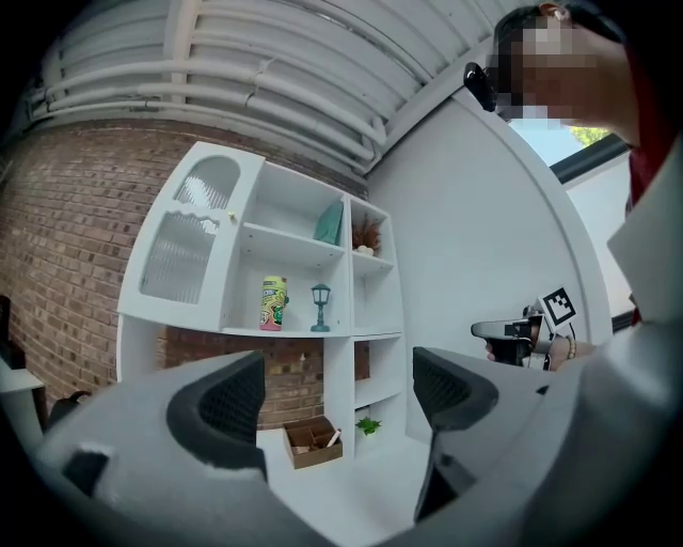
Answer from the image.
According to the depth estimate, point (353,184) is 139.8 centimeters from the camera.
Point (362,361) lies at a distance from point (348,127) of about 180.9 centimeters.
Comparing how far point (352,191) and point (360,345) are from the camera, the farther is point (352,191).
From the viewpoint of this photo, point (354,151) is 107.8 centimeters away.
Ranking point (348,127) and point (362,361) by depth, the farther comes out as point (348,127).
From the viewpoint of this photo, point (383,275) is 84.0 centimeters away.
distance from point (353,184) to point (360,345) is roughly 135.1 centimeters
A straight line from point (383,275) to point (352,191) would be 89.7 centimeters long.
